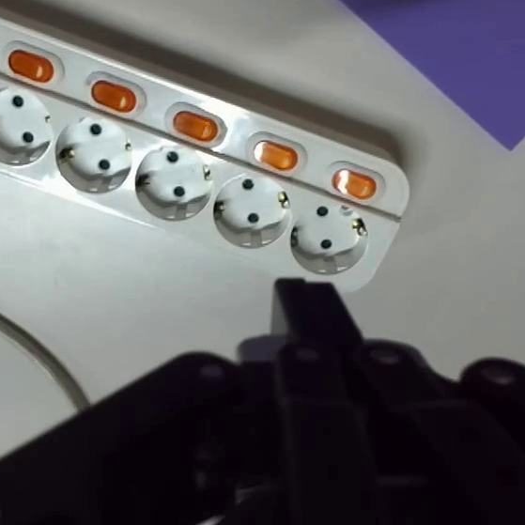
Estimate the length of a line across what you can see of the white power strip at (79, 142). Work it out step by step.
Actual span ~ 7.3 cm
Opposite edges: (60, 196), (109, 58)
Apparent span = sqrt((109 - 60)**2 + (196 - 58)**2) = 146 px
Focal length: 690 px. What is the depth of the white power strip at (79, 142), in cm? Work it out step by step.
Depth = focal length * actual span / apparent span = 690 * 7.3 / 146 = 34.5 cm
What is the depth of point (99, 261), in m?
0.408
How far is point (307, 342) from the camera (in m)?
0.133
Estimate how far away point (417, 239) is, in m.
0.390
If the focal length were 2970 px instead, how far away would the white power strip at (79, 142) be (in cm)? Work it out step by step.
Depth = focal length * actual span / apparent span = 2970 * 7.3 / 146 = 148.5 cm
